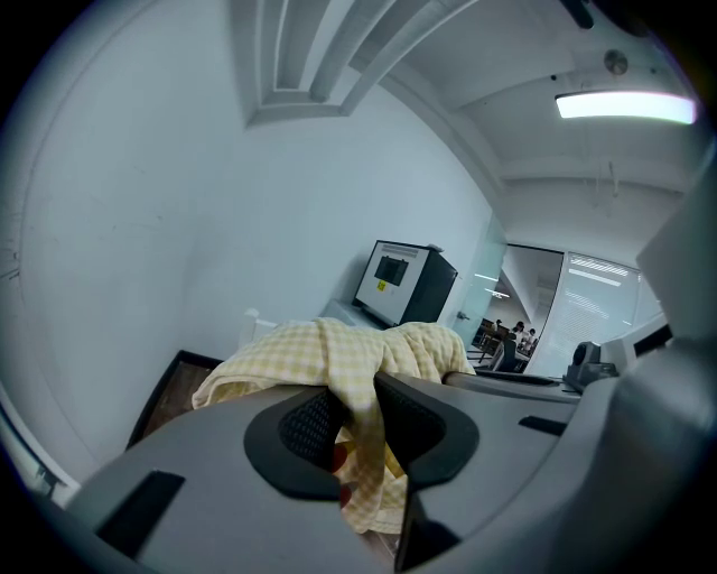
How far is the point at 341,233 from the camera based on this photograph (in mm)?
1094

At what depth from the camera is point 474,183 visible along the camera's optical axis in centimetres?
153.6

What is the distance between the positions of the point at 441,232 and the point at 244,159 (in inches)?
64.47

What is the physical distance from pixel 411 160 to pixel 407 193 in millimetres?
295

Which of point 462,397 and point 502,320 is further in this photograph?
point 502,320

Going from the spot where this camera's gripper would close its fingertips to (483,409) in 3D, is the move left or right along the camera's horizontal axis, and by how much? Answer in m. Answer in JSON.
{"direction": "right", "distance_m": 0.043}

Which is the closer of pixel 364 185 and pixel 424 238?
pixel 364 185

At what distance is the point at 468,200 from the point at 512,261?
1795 mm

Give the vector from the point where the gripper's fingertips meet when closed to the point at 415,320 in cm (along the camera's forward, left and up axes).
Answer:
(74.1, -29.7, -11.2)

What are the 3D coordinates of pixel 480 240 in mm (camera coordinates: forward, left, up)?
(1763, -1505, 589)

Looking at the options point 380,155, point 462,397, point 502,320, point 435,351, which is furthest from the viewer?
point 502,320

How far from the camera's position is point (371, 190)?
109.3cm

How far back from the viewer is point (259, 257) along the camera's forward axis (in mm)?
923

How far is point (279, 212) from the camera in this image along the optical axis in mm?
904

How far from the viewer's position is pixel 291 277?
3.401 feet

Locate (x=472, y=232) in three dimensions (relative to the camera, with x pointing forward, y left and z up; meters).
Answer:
(1.663, -1.316, 0.640)

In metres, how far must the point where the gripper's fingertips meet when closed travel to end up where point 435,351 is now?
0.062

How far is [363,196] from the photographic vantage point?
1.085 metres

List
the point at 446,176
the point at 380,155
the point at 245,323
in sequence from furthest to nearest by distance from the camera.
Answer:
1. the point at 446,176
2. the point at 380,155
3. the point at 245,323

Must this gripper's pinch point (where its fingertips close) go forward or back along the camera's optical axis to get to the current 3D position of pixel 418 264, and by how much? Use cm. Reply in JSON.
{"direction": "forward", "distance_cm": 68.5}

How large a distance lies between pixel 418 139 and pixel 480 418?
1777mm

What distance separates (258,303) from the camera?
984 millimetres

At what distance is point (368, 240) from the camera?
1.183m

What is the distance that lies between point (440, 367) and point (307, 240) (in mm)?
1034

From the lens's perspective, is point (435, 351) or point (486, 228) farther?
point (486, 228)

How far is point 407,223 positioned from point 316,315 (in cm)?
99.9

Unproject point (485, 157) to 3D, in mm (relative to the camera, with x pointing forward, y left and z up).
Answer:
(1671, -1806, 1842)
